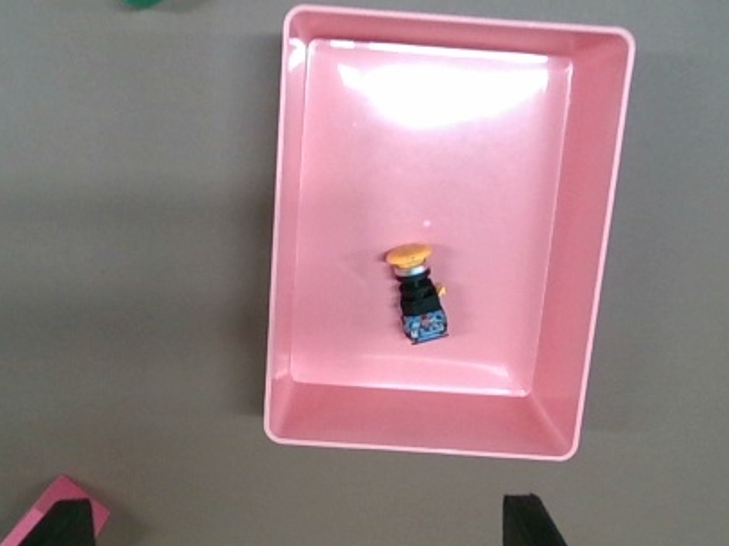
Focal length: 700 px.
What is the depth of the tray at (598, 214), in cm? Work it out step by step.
Actual span ≈ 32.1 cm
Opposite edges: (430, 452), (459, 18)
Apparent span = √((459 - 430)² + (452 - 18)²) = 435 px
Depth = focal length · actual span / apparent span = 700 · 32.1 / 435 = 51.7 cm
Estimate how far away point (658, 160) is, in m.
0.579
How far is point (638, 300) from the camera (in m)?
0.603
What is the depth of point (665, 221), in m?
0.589
